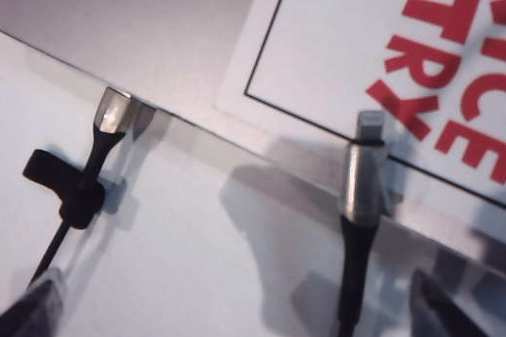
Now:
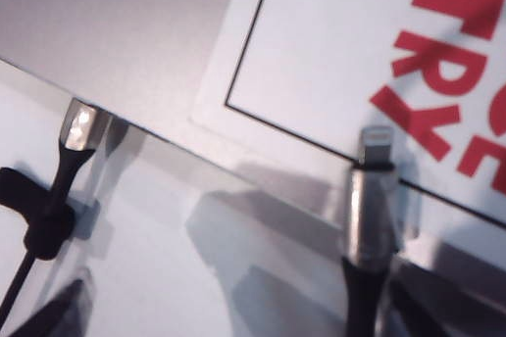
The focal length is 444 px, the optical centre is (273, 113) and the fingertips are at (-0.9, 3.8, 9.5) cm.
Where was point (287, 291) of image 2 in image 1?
[295, 257]
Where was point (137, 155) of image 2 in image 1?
[161, 139]
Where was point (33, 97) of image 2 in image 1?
[66, 87]
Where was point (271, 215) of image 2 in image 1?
[279, 191]
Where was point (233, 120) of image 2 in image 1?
[251, 106]
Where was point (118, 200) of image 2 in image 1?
[143, 178]
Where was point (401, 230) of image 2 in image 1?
[389, 197]
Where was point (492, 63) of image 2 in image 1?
[465, 62]
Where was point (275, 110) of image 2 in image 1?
[287, 99]
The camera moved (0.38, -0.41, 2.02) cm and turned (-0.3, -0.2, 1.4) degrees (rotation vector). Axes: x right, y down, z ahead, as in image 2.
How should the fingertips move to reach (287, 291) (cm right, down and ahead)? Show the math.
Same point in image 1: (295, 257)
Lens distortion: small
Without the rotation = (295, 257) rotated by (0.3, 0.2, -1.4) degrees = (300, 254)
Parallax in y = 254 − 291 = -37 px
Pixels from centre = 254 − 113 = 141 px
Depth = (focal length × move down − pixels from centre × move ahead) ÷ parallax = (444 × (-0.41) − 141 × 2.02) ÷ (-37) = (-182.04 − 284.82) ÷ (-37) = -466.86 ÷ (-37) = 12.6 cm
Right of the camera = (x − centre x) × depth ÷ focal length = (287 − 273) × 12.6 ÷ 444 = 0.4 cm
Down from the camera = (y − centre y) × depth ÷ focal length = (291 − 113) × 12.6 ÷ 444 = 5.1 cm
Offset = (right, down, depth) − fingertips = (0.4, 5.1, 12.6) − (-0.9, 3.8, 9.5) = (1.3, 1.3, 3.1) cm
Would the fingertips close on that exact spot? no
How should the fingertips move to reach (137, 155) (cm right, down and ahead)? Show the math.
Same point in image 1: (161, 139)
Lens distortion: small
Without the rotation = (161, 139) rotated by (0.3, 0.2, -1.4) degrees = (163, 139)
Parallax in x = 163 − 137 = 26 px
Pixels from centre = 163 − 273 = -110 px
Depth = (focal length × move right − pixels from centre × move ahead) ÷ parallax = (444 × 0.38 − (-110) × 2.02) ÷ 26 = (168.72 − (-222.2)) ÷ 26 = 390.92 ÷ 26 = 15.0 cm
Right of the camera = (x − centre x) × depth ÷ focal length = (137 − 273) × 15.0 ÷ 444 = -4.6 cm
Down from the camera = (y − centre y) × depth ÷ focal length = (155 − 113) × 15.0 ÷ 444 = 1.4 cm
Offset = (right, down, depth) − fingertips = (-4.6, 1.4, 15.0) − (-0.9, 3.8, 9.5) = (-3.7, -2.4, 5.5) cm
Would the fingertips close on that exact spot? no
